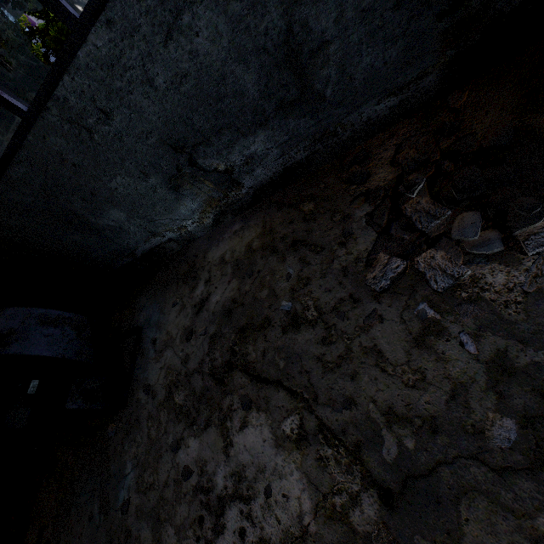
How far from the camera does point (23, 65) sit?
20.3 meters

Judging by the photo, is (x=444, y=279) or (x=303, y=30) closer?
(x=444, y=279)

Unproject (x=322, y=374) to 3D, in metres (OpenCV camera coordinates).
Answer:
(0.49, 0.98, 2.62)

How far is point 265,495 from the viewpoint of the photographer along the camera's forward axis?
2.48 m

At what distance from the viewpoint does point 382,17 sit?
7.93 feet

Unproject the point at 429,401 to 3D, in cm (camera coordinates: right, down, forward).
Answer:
(118, 97, 204)

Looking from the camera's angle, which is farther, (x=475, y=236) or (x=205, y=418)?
(x=205, y=418)

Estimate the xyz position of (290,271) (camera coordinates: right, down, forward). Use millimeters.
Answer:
(227, -5, 3383)

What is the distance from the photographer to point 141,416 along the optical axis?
4035mm

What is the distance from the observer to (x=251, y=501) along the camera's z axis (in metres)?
2.55

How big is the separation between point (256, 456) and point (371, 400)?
4.32ft

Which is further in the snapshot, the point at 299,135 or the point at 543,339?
the point at 299,135

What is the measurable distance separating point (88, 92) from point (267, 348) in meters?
3.36

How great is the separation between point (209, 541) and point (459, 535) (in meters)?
2.24

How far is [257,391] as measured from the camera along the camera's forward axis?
2988 mm

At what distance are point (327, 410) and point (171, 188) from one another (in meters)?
3.55

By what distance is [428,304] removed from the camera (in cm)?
229

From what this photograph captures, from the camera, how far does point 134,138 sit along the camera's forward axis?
334cm

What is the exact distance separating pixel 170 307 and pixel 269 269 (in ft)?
7.13

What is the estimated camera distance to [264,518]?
2.42 metres

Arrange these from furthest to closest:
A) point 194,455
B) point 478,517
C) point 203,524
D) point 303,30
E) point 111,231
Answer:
point 111,231 > point 194,455 > point 203,524 > point 303,30 > point 478,517

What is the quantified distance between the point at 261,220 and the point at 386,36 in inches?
97.0

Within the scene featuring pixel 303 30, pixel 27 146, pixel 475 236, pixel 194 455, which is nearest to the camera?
pixel 475 236
